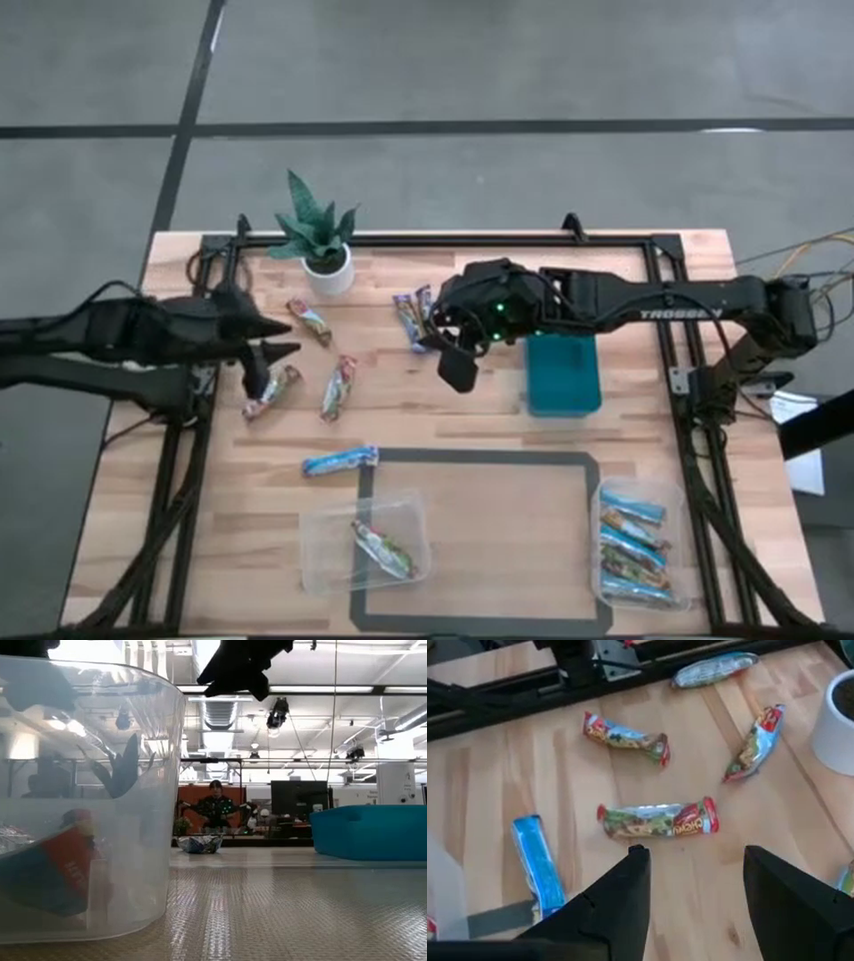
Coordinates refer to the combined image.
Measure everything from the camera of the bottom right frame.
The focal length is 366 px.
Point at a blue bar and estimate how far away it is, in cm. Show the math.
Location: (539, 864)
Endpoints: (525, 871), (554, 864)
Size in the image = √((554 - 525)² + (871 - 864)²) = 30 px
Physical size ≈ 2.9 cm
Distance = focal length · physical size / size in the image = 366 · 2.9 / 30 = 35.4 cm
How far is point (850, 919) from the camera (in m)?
0.064
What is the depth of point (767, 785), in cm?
41.6
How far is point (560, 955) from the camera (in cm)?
3.9
